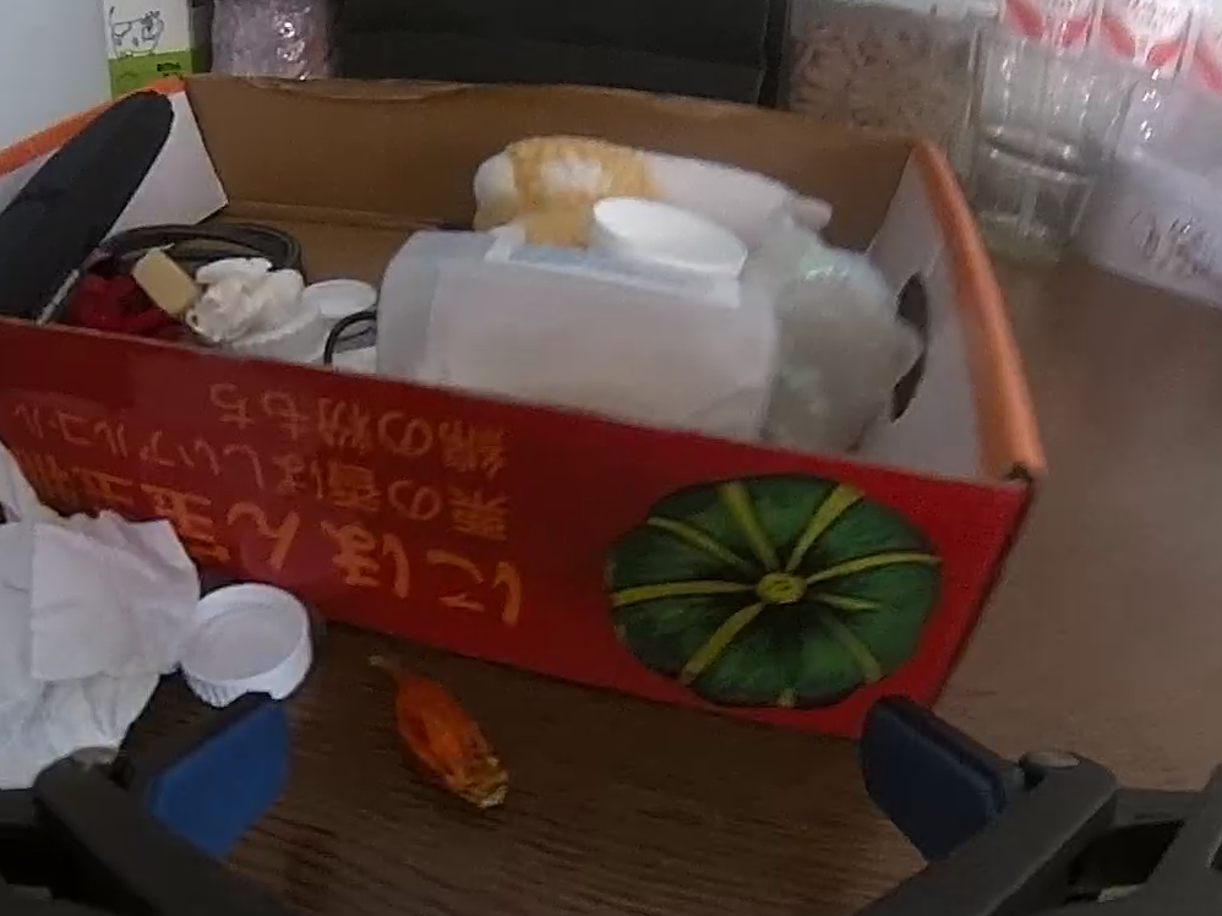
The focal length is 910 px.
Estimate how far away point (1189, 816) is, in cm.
7.2
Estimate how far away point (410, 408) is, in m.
0.154
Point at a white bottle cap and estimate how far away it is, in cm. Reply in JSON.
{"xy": [247, 644], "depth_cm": 18.2}
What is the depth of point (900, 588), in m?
0.152
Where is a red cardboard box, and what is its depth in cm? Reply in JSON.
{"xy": [456, 510], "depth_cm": 16.5}
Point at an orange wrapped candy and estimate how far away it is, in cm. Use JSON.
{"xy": [446, 732], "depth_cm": 16.5}
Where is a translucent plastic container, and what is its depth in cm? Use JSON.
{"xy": [578, 326], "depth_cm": 18.9}
